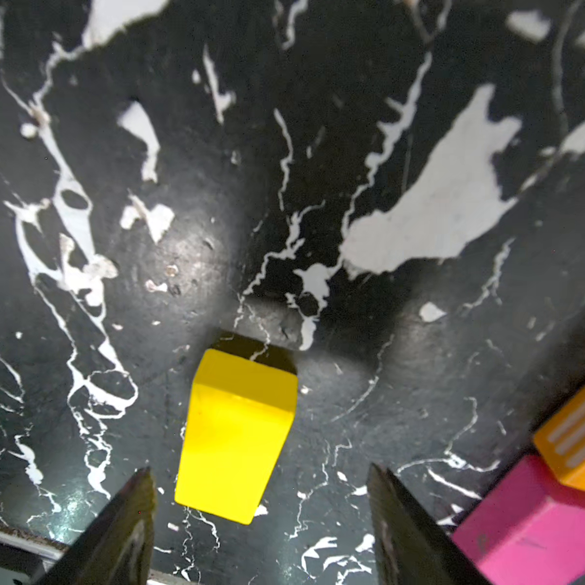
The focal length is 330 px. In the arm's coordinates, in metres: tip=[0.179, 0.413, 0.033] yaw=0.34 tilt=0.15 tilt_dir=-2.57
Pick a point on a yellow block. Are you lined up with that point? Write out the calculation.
Yellow block: at (237, 436)
Where the gripper would land: (270, 461)
Error right in the image ≈ -0.011 m
Error up in the image ≈ 0.009 m
Image right, in the arm's axes = (cos(yaw), sin(yaw)) = (cos(0.34), sin(0.34)) = (0.943, 0.333)
Image up, in the arm's axes = (-sin(yaw), cos(yaw)) = (-0.333, 0.943)
Move = error right × image right + error up × image up = -0.011 × (0.943, 0.333) + 0.009 × (-0.333, 0.943) = (-0.013, 0.005) m
Goal = tip + move = (0.179, 0.413) + (-0.013, 0.005) = (0.166, 0.418) m
Distance to move = √((-0.013)² + 0.005²) = 0.014 m
Lined up (within 0.02 m)? 0.014 < 0.02, so yes
